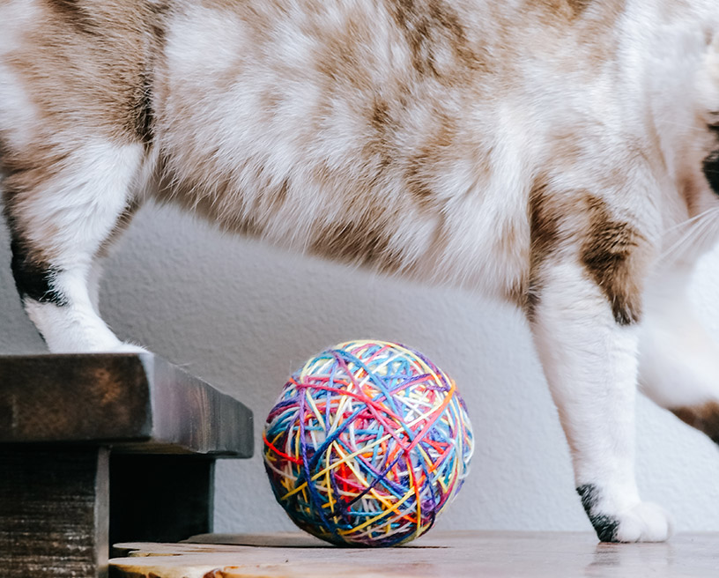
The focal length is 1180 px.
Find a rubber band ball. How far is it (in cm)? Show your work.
Position in the image: (366, 445)
Endpoints: (291, 517), (444, 373)
Span in pixels = sqrt((444 - 291)^2 + (517 - 373)^2) = 210 px
Actual span ≈ 8.8 cm
Depth = focal length * actual span / span in pixels = 1180 * 8.8 / 210 = 49.4 cm
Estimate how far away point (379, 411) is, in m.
0.489
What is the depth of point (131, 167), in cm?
57.9
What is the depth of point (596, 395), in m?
0.582
